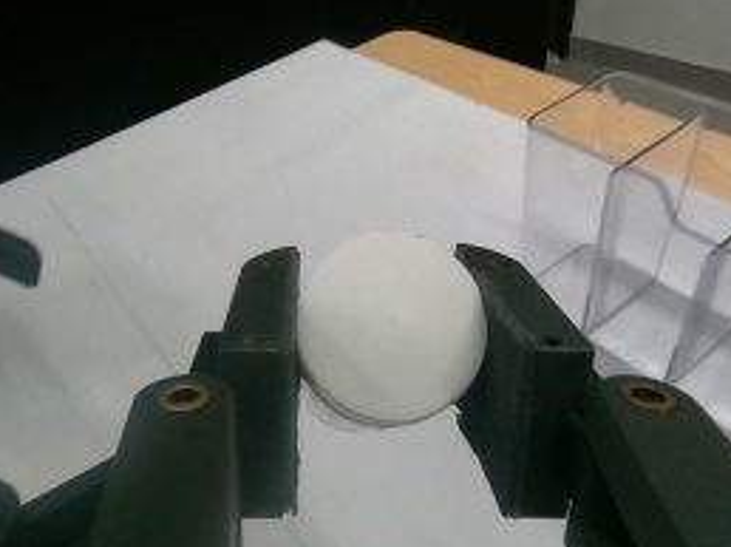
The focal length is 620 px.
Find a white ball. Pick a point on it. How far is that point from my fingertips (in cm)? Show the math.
Where the fingertips would meet: pixel (370, 298), depth ≈ 11.2 cm
White ball: pixel (392, 316), depth ≈ 8.6 cm
Ahead = object depth - fingertip depth = 8.6 - 11.2 = -2.6 cm
Right of the fingertips ≈ 0.1 cm
Down from the fingertips ≈ 0.1 cm
Total distance = sqrt(ahead^2 + right^2 + down^2) = sqrt((-2.6)^2 + 0.1^2 + 0.1^2) = 2.6 cm
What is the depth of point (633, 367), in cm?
27.3
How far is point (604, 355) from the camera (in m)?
0.280
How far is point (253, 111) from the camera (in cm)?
50.7
